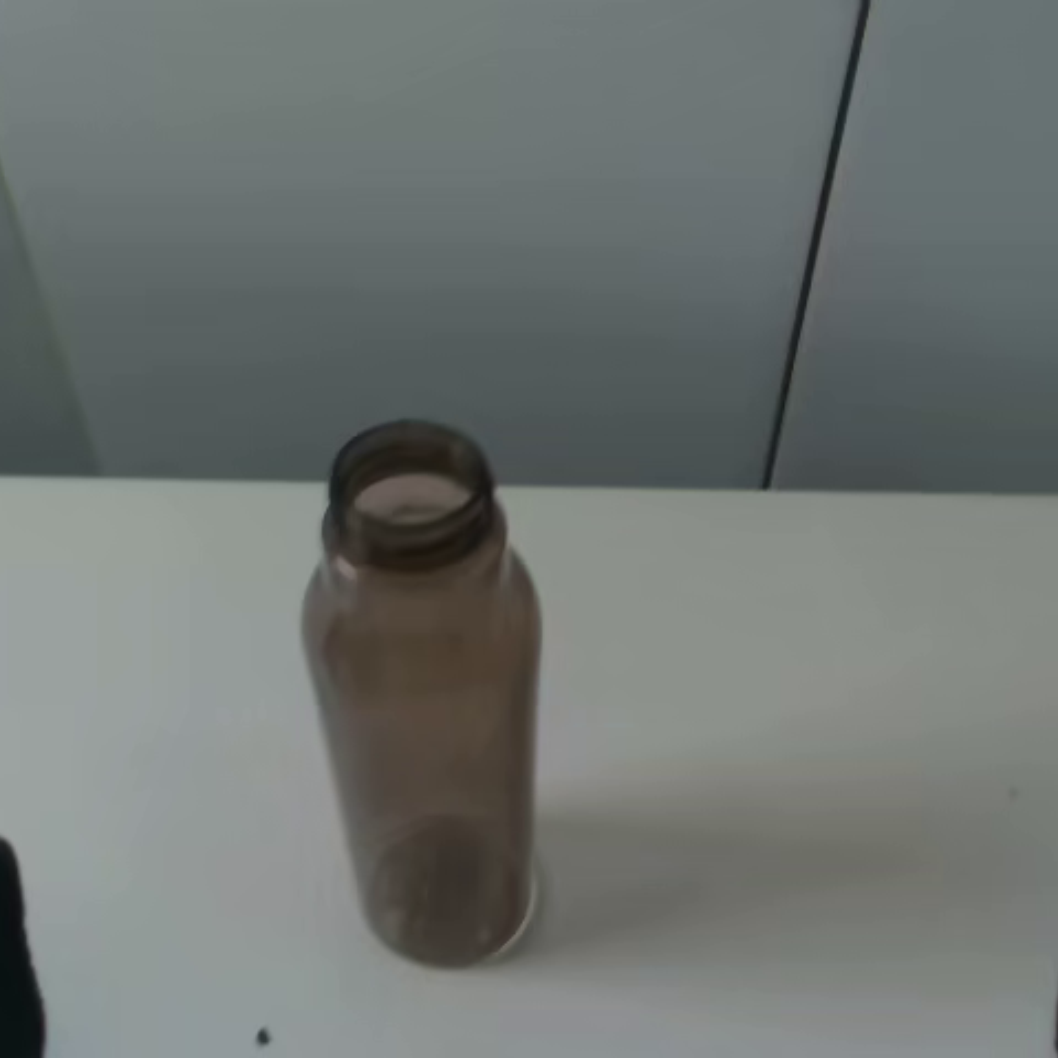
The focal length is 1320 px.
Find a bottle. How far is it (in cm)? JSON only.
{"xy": [426, 706], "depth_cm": 33.9}
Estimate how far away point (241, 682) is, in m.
0.54
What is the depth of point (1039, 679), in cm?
53.5
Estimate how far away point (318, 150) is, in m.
0.64
